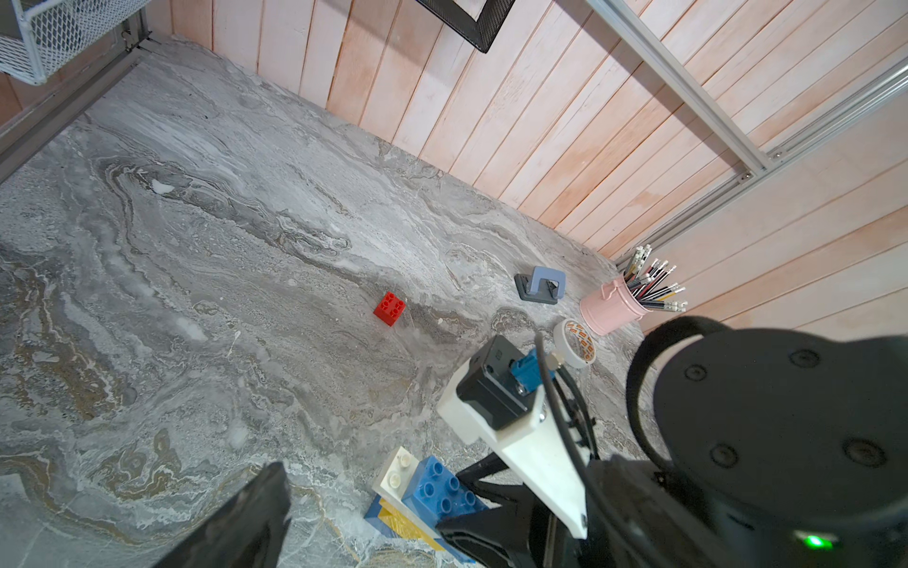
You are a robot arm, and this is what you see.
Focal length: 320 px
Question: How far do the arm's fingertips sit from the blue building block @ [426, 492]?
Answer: Approximately 15 centimetres.

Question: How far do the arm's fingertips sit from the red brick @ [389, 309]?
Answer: Approximately 35 centimetres.

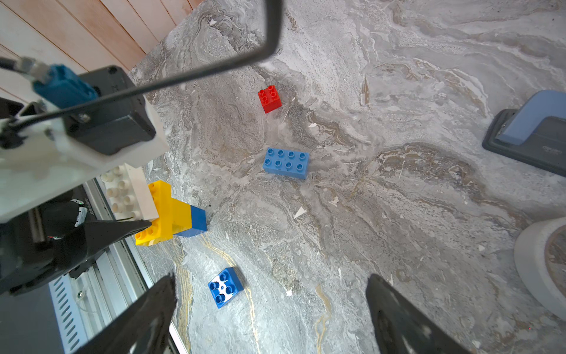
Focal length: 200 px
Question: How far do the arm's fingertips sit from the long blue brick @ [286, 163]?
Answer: Approximately 21 centimetres.

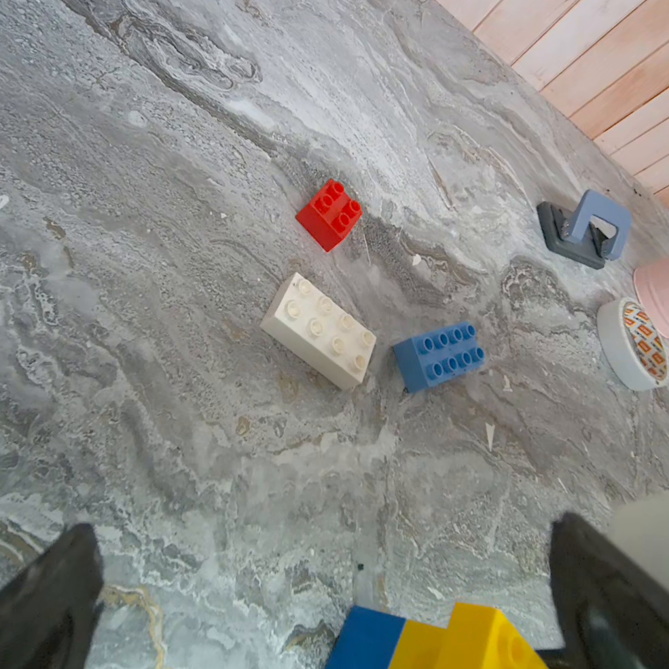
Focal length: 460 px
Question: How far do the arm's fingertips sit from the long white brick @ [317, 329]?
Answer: Approximately 16 centimetres.

